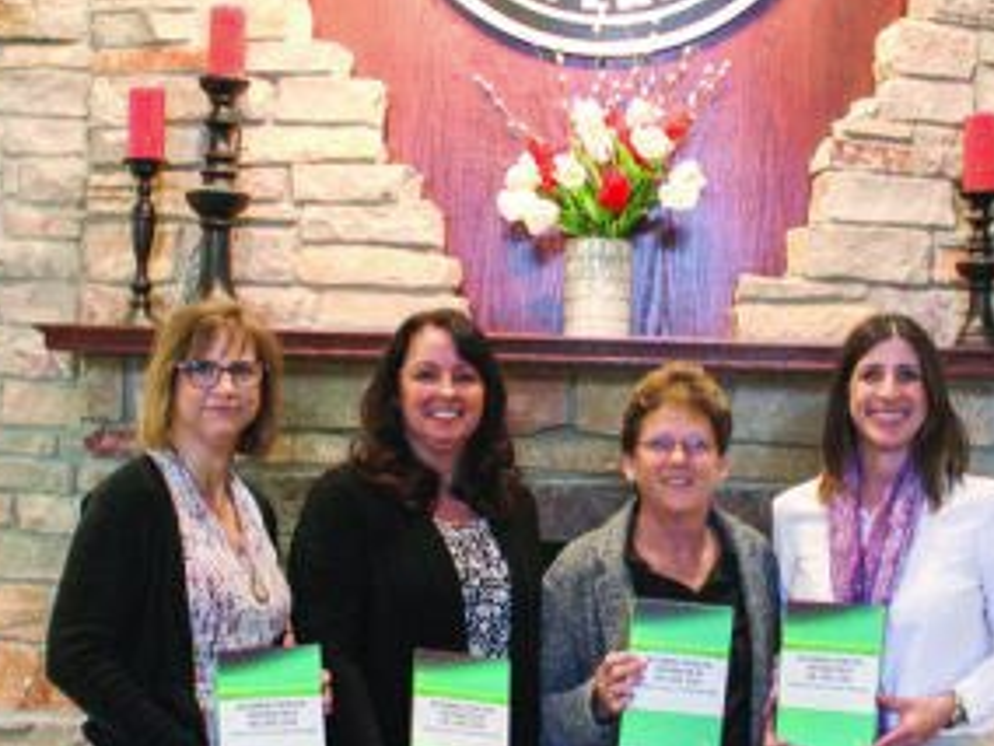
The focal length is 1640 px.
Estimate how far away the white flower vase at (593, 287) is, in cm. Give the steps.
Edge pixels: (597, 237), (597, 339)
Physical span ≈ 20.8 cm
Apparent span = 339 − 237 = 102 px
Depth = focal length × physical span ÷ apparent span = 1640 × 20.8 ÷ 102 = 334.4 cm
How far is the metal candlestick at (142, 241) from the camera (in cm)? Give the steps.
Edge pixels: (144, 159), (144, 322)
Physical span ≈ 33.2 cm
Apparent span = 322 − 159 = 163 px
Depth = focal length × physical span ÷ apparent span = 1640 × 33.2 ÷ 163 = 334.0 cm
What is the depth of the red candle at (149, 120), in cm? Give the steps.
Edge pixels: (146, 86), (146, 162)
Physical span ≈ 15.1 cm
Apparent span = 162 − 86 = 76 px
Depth = focal length × physical span ÷ apparent span = 1640 × 15.1 ÷ 76 = 325.8 cm
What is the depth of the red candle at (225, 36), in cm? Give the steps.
Edge pixels: (227, 3), (225, 77)
Physical span ≈ 14.7 cm
Apparent span = √((227 − 225)² + (77 − 3)²) = 74 px
Depth = focal length × physical span ÷ apparent span = 1640 × 14.7 ÷ 74 = 325.8 cm
